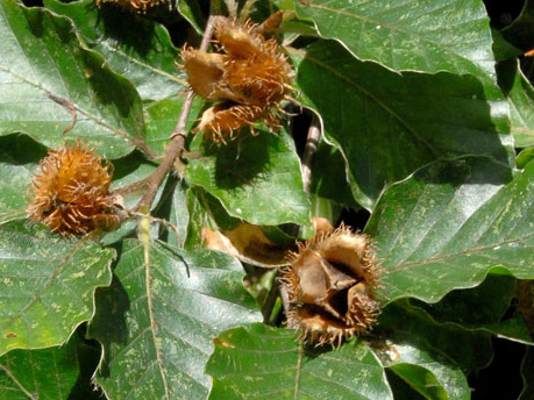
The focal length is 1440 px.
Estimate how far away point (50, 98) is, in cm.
32.4
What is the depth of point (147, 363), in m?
0.29
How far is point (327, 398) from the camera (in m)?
0.28
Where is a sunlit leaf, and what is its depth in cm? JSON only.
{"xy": [166, 347], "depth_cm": 29.5}
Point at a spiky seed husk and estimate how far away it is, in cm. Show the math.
Pixel: (332, 286)
Endpoints: (320, 343), (343, 226)
Span in the image = sqrt((343 - 320)**2 + (343 - 226)**2) = 119 px
Physical span ~ 2.4 cm
Depth = focal length * physical span / span in the image = 1440 * 2.4 / 119 = 29.0 cm
